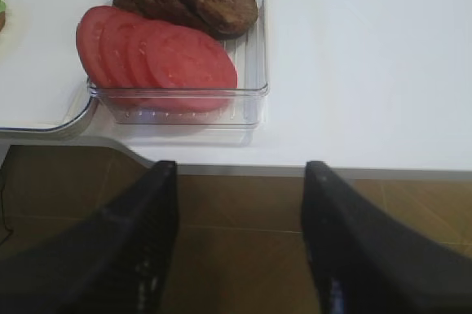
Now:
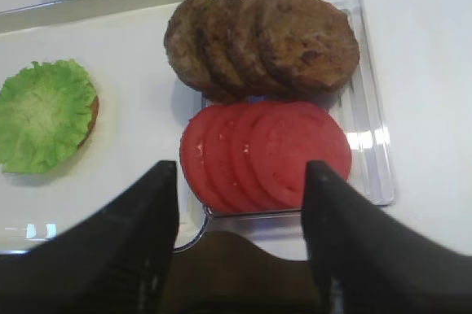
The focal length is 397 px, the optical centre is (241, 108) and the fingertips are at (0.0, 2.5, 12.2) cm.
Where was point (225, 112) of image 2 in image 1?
[129, 16]
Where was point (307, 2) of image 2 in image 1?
out of view
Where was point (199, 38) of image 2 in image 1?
out of view
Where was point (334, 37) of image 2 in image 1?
out of view
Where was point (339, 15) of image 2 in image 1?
out of view
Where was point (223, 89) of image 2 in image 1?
[133, 2]
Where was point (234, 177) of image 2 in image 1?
[125, 63]
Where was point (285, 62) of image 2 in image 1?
out of view
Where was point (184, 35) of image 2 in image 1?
out of view
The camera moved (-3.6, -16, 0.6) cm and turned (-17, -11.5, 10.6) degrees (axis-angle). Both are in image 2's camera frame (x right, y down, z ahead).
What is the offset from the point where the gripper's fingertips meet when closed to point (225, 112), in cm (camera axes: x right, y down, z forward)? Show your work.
Same point in image 1: (129, 16)
Lens distortion: small
Corrected for the turn = (129, 16) rotated by (17, 11.5, -10.6) degrees = (177, -96)
Shift in y = -96 − 112 = -208 px
Pixels from centre = -96 − 108 = -204 px
Depth = (focal length × move down − pixels from centre × move ahead) ÷ shift = (397 × (-16) − (-204) × 0.6) ÷ (-208) = (-6352 − (-122.4)) ÷ (-208) = -6229.6 ÷ (-208) = 30.0 cm
Right of the camera = (x − centre x) × depth ÷ focal length = (225 − 241) × 30.0 ÷ 397 = -1.2 cm
Down from the camera = (y − centre y) × depth ÷ focal length = (112 − 108) × 30.0 ÷ 397 = 0.3 cm
From the fingertips = (right, down, depth) − fingertips = (-1.2, 0.3, 30.0) − (0.0, 2.5, 12.2) = (-1.2, -2.2, 17.8) cm
Would the fingertips close on that exact spot? no
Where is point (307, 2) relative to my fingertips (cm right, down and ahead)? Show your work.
Same point in image 1: out of view, so can't triangulate
Depth by eye ≈ 32.5 cm
Right of the camera = (x − centre x) × depth ÷ focal length = (307 − 241) × 32.5 ÷ 397 = 5.4 cm
Down from the camera = (y − centre y) × depth ÷ focal length = (2 − 108) × 32.5 ÷ 397 = -8.7 cm
From the fingertips = (right, down, depth) − fingertips = (5.4, -8.7, 32.5) − (0.0, 2.5, 12.2) = (5.4, -11.2, 20.3) cm
Would the fingertips close on that exact spot? no
